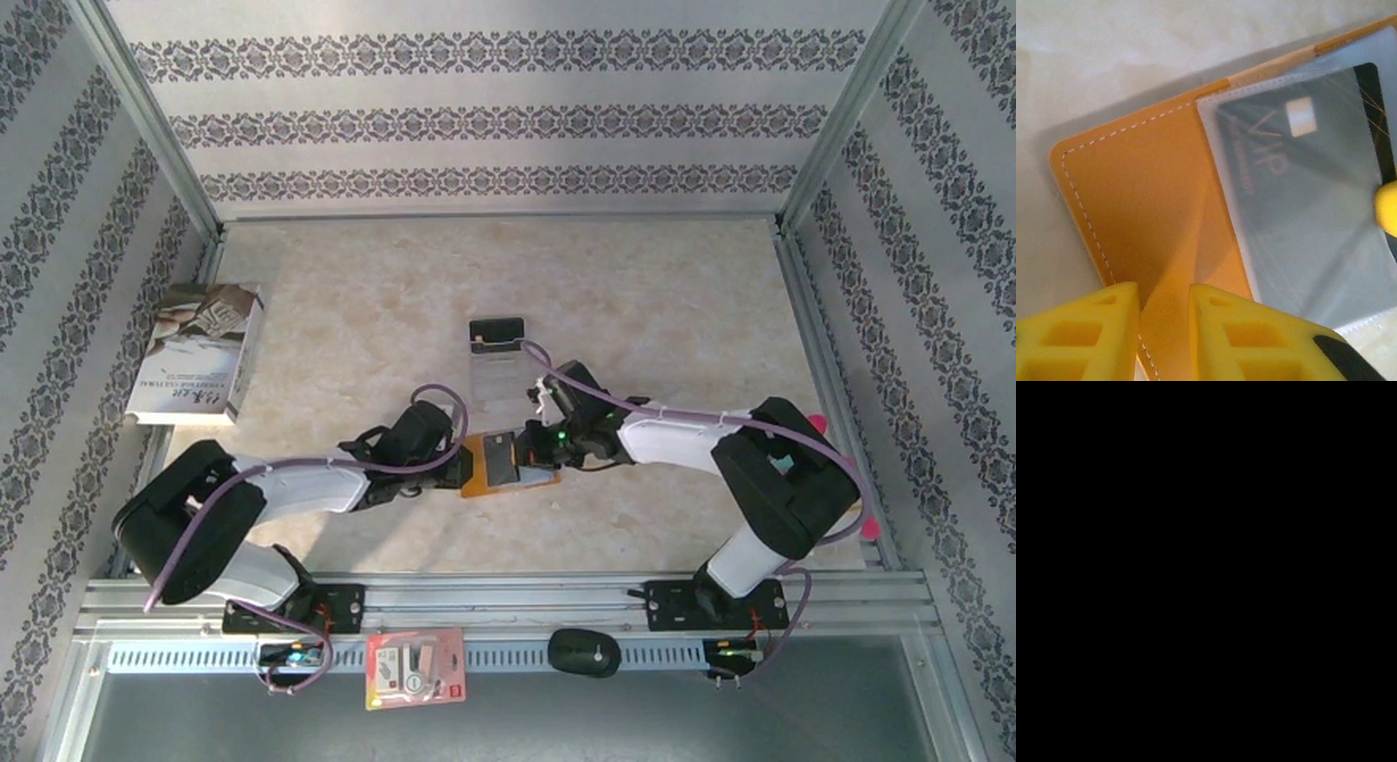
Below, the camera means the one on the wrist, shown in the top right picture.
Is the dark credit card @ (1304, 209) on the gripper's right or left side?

right

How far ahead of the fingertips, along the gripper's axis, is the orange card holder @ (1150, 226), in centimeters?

1.2

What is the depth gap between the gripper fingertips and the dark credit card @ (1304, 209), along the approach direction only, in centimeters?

2.6

